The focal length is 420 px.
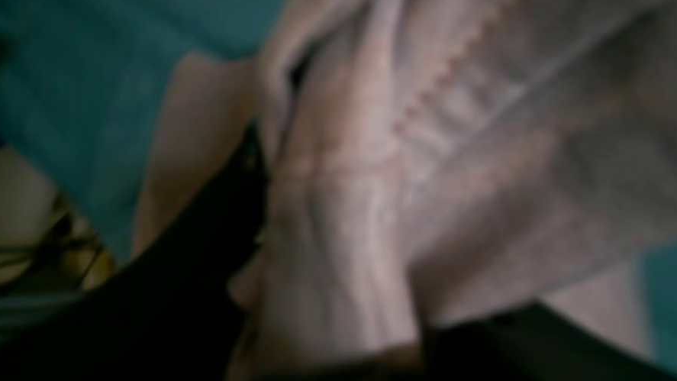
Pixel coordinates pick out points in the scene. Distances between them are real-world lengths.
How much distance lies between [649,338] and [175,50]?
0.996 feet

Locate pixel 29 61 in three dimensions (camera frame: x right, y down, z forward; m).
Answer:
(-0.291, -0.121, 0.368)

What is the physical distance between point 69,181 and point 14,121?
0.117 m

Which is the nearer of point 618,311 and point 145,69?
point 618,311

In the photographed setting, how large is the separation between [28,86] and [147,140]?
7.23 inches

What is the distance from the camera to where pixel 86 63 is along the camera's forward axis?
1.087 feet

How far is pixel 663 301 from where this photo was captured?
15.9 cm

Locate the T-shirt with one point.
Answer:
(475, 116)

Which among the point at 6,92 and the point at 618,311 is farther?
the point at 6,92

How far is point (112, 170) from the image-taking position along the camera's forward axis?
0.294m

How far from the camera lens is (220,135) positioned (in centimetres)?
22.5

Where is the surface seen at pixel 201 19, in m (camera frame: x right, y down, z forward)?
(-0.097, -0.121, 0.282)

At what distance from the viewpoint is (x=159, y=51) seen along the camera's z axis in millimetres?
294

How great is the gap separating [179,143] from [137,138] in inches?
3.03

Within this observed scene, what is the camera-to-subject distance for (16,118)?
0.364m

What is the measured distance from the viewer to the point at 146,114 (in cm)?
28.8

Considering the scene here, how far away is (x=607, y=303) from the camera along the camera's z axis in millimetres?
152
